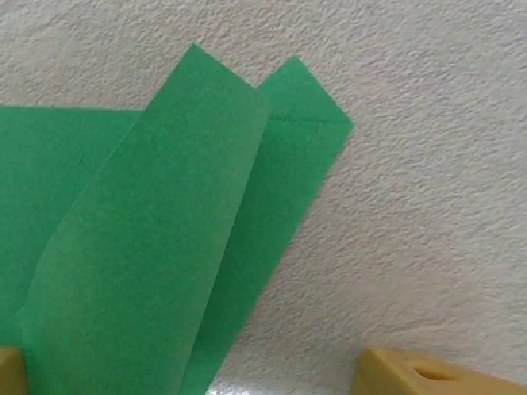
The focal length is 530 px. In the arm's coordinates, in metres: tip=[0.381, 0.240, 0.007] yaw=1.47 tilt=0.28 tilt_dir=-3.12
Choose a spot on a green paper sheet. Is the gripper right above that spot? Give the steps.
Green paper sheet: pixel (168, 208)
Going straight down, the gripper lands at: (193, 370)
Gap right in the picture ≈ -0.004 m
Gap up in the picture ≈ 0.032 m
Picture right, in the arm's axes = (cos(yaw), sin(yaw)) = (cos(1.47), sin(1.47)) = (0.101, 0.995)
Picture up, in the arm's axes = (-sin(yaw), cos(yaw)) = (-0.995, 0.101)
Move = gap right × picture right + gap up × picture up = -0.004 × (0.101, 0.995) + 0.032 × (-0.995, 0.101) = (-0.032, -0.001) m
New position = tip + move = (0.381, 0.240) + (-0.032, -0.001) = (0.349, 0.239) m
Length of the move = √((-0.032)² + (-0.001)²) = 0.032 m
Lined up (within 0.02 m)? 0.032 ≥ 0.02, so no
